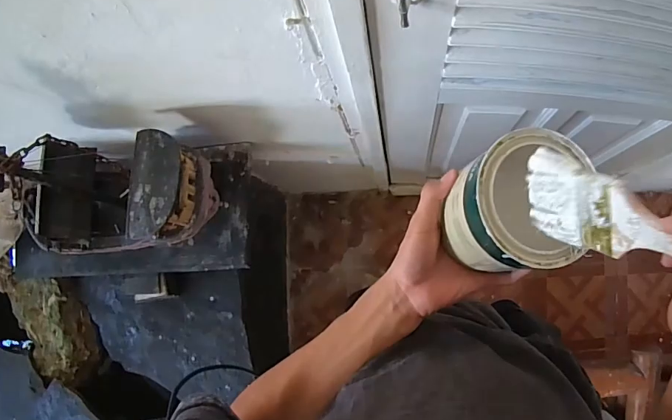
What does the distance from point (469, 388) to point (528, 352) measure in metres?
0.103

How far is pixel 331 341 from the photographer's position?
1.375ft

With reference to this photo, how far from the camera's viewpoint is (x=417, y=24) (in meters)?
0.464

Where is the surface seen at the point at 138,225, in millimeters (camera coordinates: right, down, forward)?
(-312, 16, 662)

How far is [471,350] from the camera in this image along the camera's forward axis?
377 mm

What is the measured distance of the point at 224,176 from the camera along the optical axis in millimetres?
902

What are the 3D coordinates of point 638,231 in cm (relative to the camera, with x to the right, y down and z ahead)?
(18.5, 1.0, 23.6)

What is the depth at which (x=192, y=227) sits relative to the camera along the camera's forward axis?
2.450 ft

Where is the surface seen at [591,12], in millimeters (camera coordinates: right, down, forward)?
(254, -221, 395)

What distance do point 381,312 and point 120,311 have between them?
2.813 feet

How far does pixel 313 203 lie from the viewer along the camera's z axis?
1489 mm

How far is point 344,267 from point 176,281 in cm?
57.8

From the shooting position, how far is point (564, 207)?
0.289 m

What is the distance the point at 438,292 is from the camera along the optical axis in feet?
1.340

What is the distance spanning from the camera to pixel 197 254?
35.07 inches
